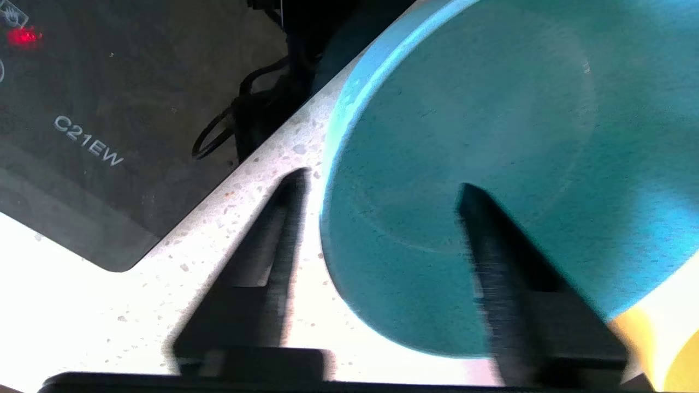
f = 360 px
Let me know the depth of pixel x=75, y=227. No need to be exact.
5 in.
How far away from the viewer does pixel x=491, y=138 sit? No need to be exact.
5 in.
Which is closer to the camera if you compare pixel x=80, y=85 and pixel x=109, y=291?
Pixel x=80, y=85.
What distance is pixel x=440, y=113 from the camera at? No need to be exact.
5 in.
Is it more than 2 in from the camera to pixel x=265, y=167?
Yes.
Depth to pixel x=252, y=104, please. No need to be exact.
5 in.
